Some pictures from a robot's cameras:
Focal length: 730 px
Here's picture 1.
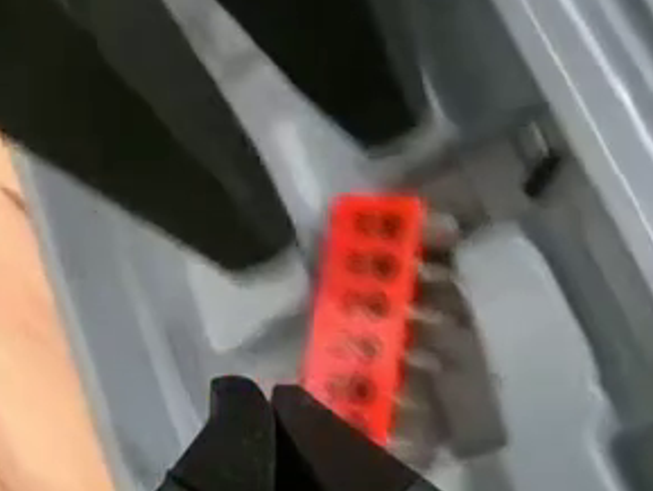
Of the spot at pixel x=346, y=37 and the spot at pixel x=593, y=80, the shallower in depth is the spot at pixel x=346, y=37.
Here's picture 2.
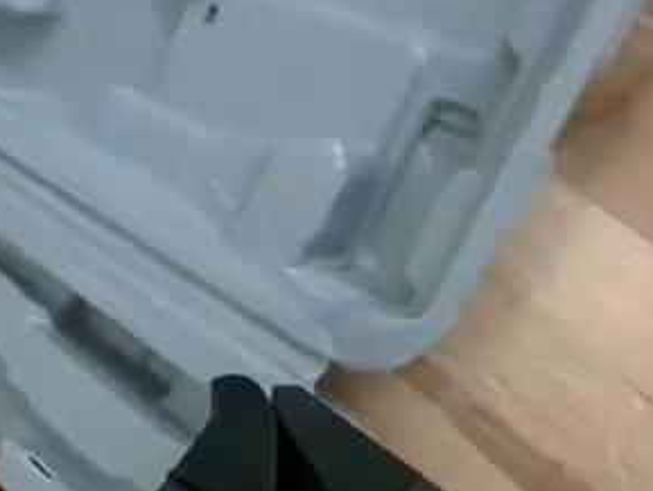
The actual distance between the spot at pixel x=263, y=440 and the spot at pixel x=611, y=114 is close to 8.0 cm.
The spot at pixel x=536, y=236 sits 13.0 cm from the camera.
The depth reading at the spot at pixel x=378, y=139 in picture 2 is 12.7 cm.
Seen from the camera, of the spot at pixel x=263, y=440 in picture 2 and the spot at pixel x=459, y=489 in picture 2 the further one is the spot at pixel x=459, y=489 in picture 2.
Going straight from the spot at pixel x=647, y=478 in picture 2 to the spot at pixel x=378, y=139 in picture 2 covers 6.8 cm.
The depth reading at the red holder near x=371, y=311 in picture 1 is 13.1 cm.
